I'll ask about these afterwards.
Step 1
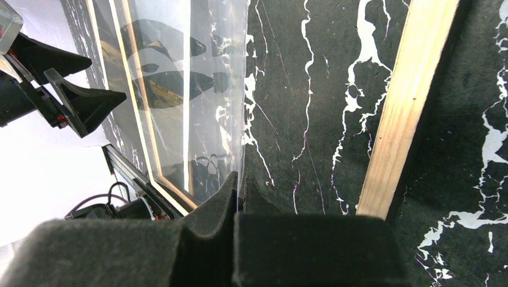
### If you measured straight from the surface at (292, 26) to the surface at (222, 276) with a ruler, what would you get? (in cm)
14.8 cm

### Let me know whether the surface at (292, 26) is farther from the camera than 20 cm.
No

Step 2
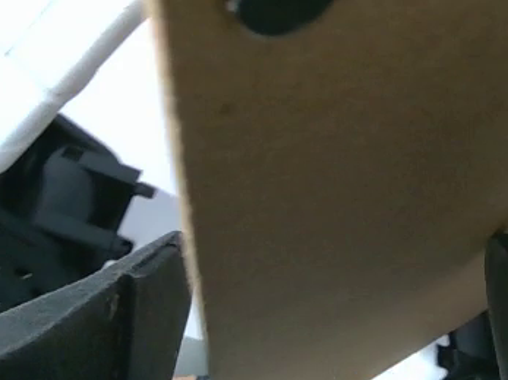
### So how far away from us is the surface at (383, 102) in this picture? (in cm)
7.7 cm

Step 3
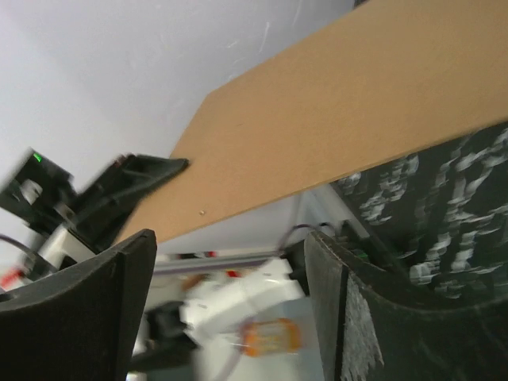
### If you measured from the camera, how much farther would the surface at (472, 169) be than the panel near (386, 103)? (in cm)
19.9 cm

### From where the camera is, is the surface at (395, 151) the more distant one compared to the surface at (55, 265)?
No

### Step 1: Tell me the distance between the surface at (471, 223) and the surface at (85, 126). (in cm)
39.4 cm

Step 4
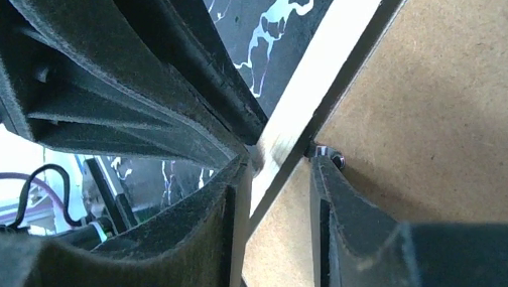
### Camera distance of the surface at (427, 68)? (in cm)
10.9 cm

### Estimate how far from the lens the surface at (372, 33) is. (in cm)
11.8 cm

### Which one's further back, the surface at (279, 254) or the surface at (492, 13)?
The surface at (279, 254)

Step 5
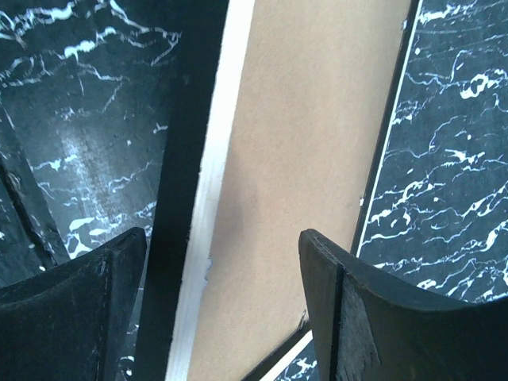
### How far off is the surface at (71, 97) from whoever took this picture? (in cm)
32.4 cm

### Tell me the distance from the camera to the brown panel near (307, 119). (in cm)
21.9 cm

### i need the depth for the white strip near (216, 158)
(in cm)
11.9 cm

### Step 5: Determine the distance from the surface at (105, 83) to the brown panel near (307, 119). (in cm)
21.8 cm

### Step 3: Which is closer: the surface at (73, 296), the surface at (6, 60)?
The surface at (73, 296)

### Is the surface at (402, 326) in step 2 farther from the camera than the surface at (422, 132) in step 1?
Yes

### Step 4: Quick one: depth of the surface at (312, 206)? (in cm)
13.7 cm

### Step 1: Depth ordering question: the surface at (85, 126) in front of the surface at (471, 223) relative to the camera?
No

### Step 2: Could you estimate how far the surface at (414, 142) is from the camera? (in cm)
8.7 cm

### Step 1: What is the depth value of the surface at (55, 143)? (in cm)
68.3 cm

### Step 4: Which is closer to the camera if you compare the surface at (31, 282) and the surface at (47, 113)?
The surface at (31, 282)

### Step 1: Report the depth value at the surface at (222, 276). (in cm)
6.0 cm

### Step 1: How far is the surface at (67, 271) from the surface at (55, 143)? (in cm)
82.9 cm

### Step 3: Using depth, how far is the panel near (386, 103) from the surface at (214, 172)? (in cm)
13.7 cm

